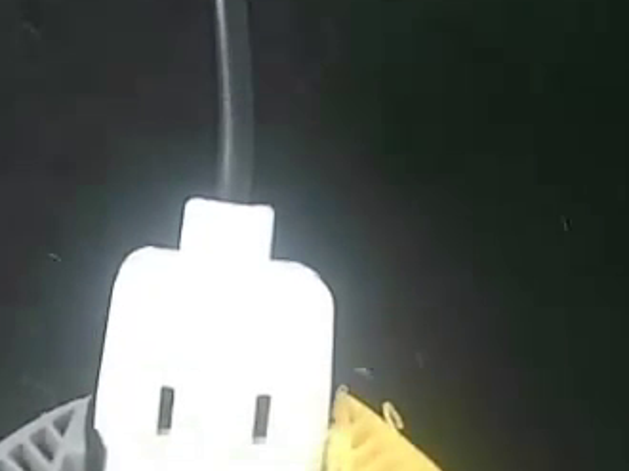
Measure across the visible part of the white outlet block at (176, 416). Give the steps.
Actual size ≈ 3.2 cm
Endpoints: (96, 408), (324, 433)
Size in the image = √((324 - 96)² + (433 - 408)²) = 229 px
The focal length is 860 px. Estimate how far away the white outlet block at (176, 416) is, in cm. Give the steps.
Depth = focal length · actual size / size in the image = 860 · 3.2 / 229 = 12.0 cm
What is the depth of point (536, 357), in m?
0.252
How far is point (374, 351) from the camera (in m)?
0.250
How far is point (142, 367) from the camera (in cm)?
12.1
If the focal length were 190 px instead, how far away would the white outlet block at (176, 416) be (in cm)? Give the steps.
Depth = focal length · actual size / size in the image = 190 · 3.2 / 229 = 2.7 cm
